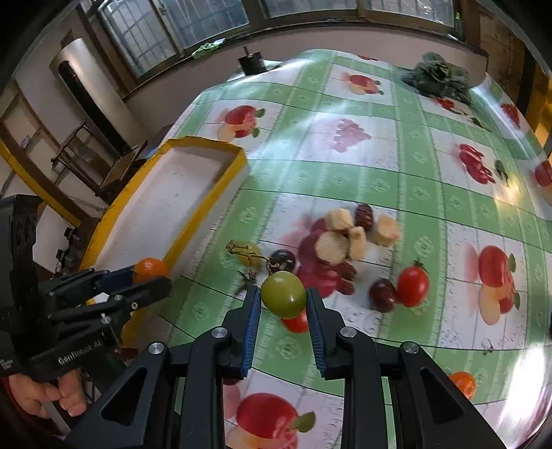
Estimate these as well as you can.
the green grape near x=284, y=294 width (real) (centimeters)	2.4
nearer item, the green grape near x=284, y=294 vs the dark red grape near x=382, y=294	green grape
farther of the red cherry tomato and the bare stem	bare stem
